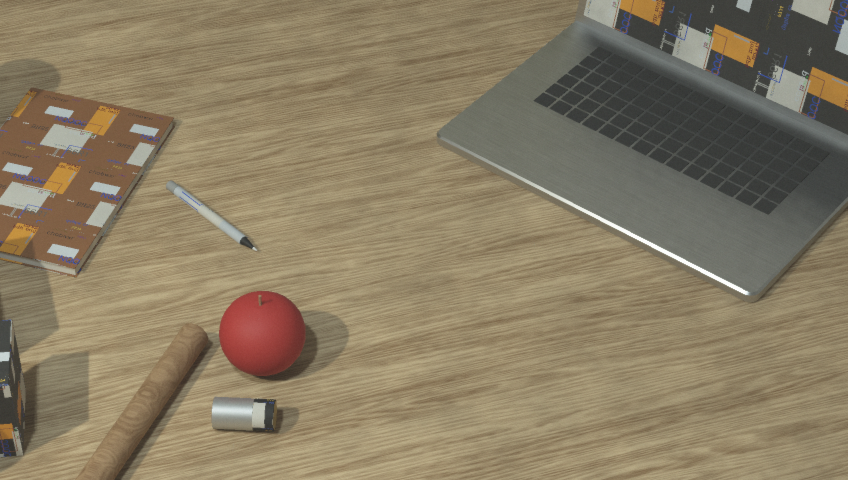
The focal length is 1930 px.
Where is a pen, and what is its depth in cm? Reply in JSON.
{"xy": [209, 214], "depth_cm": 174.6}
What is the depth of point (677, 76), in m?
1.896
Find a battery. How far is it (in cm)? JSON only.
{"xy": [244, 414], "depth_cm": 154.8}
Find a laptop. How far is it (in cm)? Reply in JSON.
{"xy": [681, 129], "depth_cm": 183.4}
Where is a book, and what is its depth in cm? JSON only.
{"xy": [69, 175], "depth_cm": 178.0}
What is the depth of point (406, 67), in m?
1.923
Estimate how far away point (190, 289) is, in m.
1.686
